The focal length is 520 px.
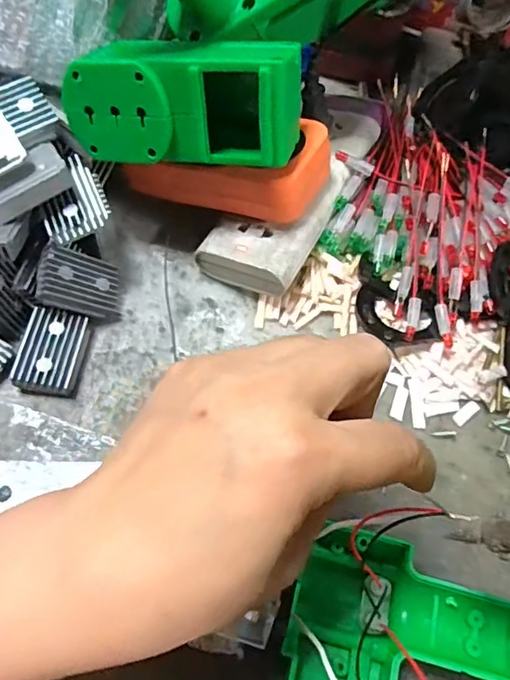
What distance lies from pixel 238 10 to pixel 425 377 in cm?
22.7

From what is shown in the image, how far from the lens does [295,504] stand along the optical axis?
13.6 cm

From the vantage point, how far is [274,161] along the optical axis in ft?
0.874

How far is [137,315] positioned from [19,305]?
0.219ft

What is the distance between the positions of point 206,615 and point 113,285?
21.5 centimetres

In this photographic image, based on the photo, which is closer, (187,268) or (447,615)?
(447,615)

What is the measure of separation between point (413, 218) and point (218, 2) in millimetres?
165

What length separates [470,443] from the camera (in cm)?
29.9

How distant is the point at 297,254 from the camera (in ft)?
1.002

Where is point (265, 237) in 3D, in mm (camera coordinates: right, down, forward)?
(6, -61, 312)

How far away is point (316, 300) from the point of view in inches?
12.81

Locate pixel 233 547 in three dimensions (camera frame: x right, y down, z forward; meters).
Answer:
(-0.006, 0.054, 0.136)

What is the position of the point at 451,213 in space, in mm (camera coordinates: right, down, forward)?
(121, -77, 319)

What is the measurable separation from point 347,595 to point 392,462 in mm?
133

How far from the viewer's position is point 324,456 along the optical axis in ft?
0.456

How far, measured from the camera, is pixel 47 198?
276 millimetres

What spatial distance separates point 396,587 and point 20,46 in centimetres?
33.7

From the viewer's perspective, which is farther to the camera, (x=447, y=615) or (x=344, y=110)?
(x=344, y=110)

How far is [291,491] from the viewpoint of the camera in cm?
13.6

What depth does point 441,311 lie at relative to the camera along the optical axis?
0.308 m

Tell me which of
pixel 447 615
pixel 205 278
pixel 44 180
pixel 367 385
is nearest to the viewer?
pixel 367 385

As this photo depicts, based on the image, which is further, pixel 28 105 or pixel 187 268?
pixel 187 268

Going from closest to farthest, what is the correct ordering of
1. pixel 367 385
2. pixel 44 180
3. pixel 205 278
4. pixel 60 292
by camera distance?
1. pixel 367 385
2. pixel 44 180
3. pixel 60 292
4. pixel 205 278
